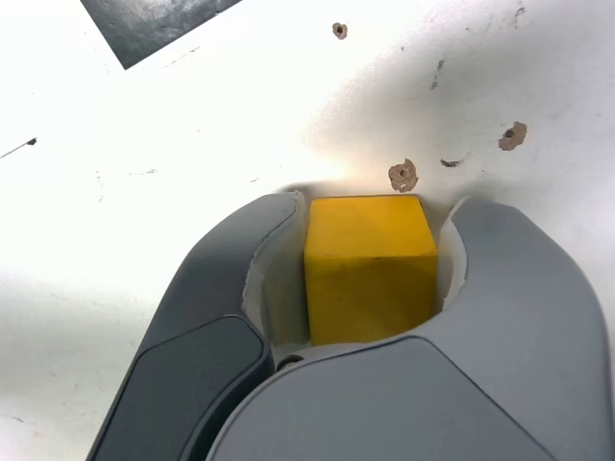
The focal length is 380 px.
- Estimate the camera's range to the yellow cube @ [370, 269]. Round it. Tell me briefly.
- The depth is 11cm.
- Is it more than 7cm from the camera to point [323, 300]?
- yes
- Find the depth of point [502, 173]. Round it. Tell me briefly.
- Around 14cm.
- Point [249, 213] is how far from the camera? Round it. Tell me briefly.
- 11cm, roughly.
- Which is nearer to the camera, would you say: point [235, 295] or point [482, 81]? Tell me briefly.
- Point [235, 295], by the look of it.
